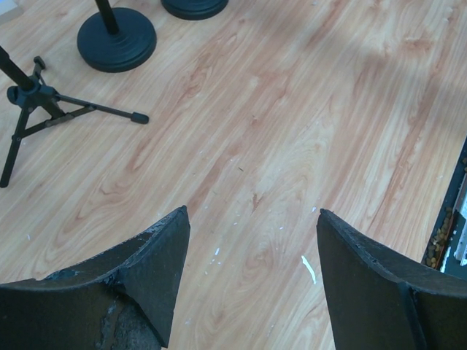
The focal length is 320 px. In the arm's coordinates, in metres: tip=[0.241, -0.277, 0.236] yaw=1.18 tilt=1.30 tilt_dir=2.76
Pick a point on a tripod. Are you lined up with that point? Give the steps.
Tripod: at (32, 95)
Spot straight below the gripper: (254, 273)
Gap right in the image ≈ -0.249 m
Gap up in the image ≈ 0.176 m
Image right, in the arm's axes = (cos(yaw), sin(yaw)) = (cos(1.18), sin(1.18)) = (0.381, 0.925)
Image up, in the arm's axes = (-sin(yaw), cos(yaw)) = (-0.925, 0.381)
Move = gap right × image right + gap up × image up = -0.249 × (0.381, 0.925) + 0.176 × (-0.925, 0.381) = (-0.258, -0.163) m
Target = tip + move = (0.241, -0.277) + (-0.258, -0.163) = (-0.017, -0.440) m
Length of the move = √((-0.258)² + (-0.163)²) = 0.305 m
Lined up (within 0.02 m)? 0.305 ≥ 0.02, so no
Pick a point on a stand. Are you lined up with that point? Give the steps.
Stand: at (115, 39)
Spot straight below the gripper: (254, 273)
Gap right in the image ≈ -0.202 m
Gap up in the image ≈ 0.312 m
Image right, in the arm's axes = (cos(yaw), sin(yaw)) = (cos(1.18), sin(1.18)) = (0.381, 0.925)
Image up, in the arm's axes = (-sin(yaw), cos(yaw)) = (-0.925, 0.381)
Move = gap right × image right + gap up × image up = -0.202 × (0.381, 0.925) + 0.312 × (-0.925, 0.381) = (-0.366, -0.068) m
Target = tip + move = (0.241, -0.277) + (-0.366, -0.068) = (-0.125, -0.345) m
Length of the move = √((-0.366)² + (-0.068)²) = 0.372 m
Lined up (within 0.02 m)? 0.372 ≥ 0.02, so no
